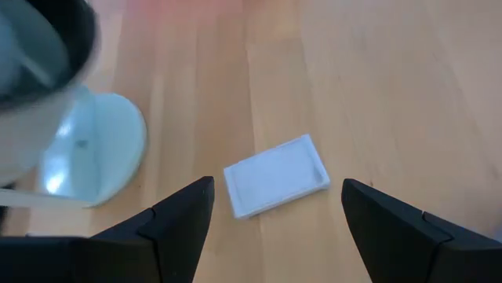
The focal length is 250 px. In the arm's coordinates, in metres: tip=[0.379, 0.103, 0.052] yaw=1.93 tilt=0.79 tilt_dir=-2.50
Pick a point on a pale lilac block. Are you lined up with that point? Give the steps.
Pale lilac block: at (276, 176)
Where the gripper would land if it went straight down: (295, 210)
Error right in the picture: about -0.008 m
Error up in the picture: about 0.019 m
Picture right, in the arm's axes = (cos(yaw), sin(yaw)) = (cos(1.93), sin(1.93)) = (-0.352, 0.936)
Picture up, in the arm's axes = (-sin(yaw), cos(yaw)) = (-0.936, -0.352)
Move = error right * picture right + error up * picture up = -0.008 * (-0.352, 0.936) + 0.019 * (-0.936, -0.352) = (-0.015, -0.014) m
Target = tip + move = (0.379, 0.103) + (-0.015, -0.014) = (0.364, 0.089) m
Length of the move = sqrt((-0.015)^2 + (-0.014)^2) = 0.021 m
Lined up (within 0.02 m)? 0.021 >= 0.02, so no
